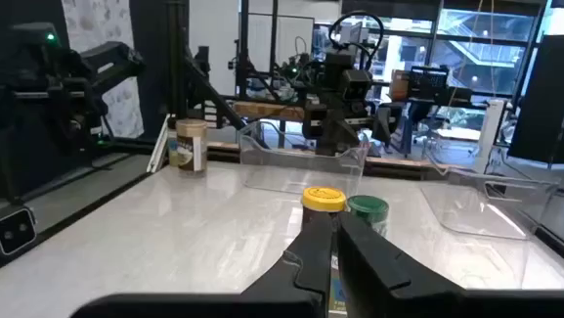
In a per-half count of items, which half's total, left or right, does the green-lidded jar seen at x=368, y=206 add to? right
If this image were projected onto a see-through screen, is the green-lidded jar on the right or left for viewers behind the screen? left
